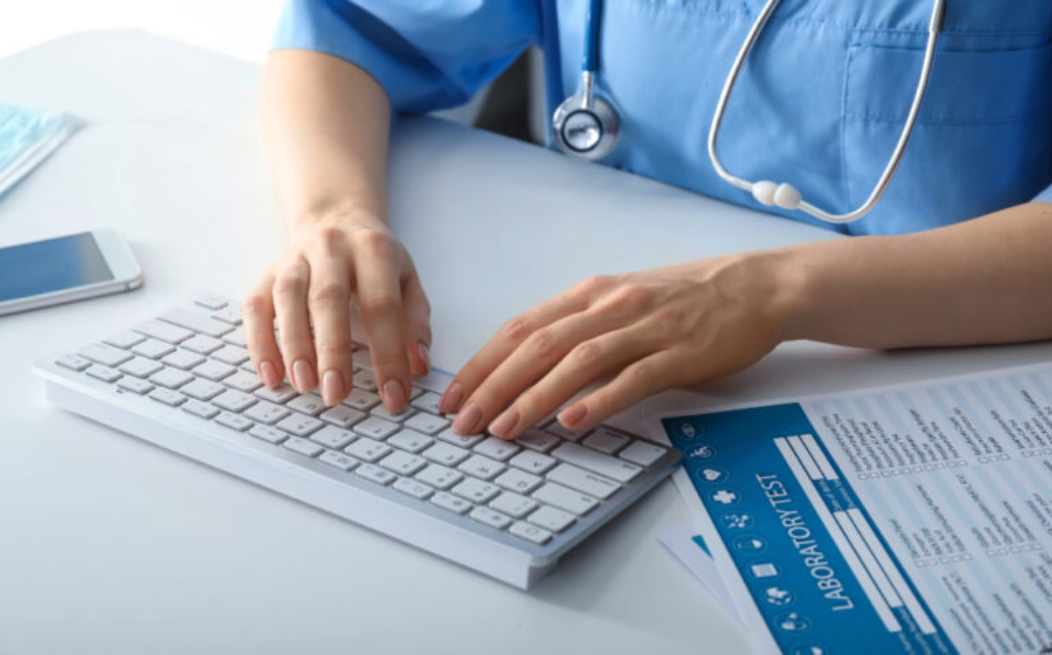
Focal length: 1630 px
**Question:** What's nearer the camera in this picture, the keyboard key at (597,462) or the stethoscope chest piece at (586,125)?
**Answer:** The keyboard key.

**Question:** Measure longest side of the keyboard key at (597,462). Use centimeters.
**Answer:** 3.9 cm.

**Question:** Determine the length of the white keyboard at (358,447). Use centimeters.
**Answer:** 26.7 cm.

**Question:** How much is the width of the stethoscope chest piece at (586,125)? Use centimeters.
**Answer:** 4.0 cm.

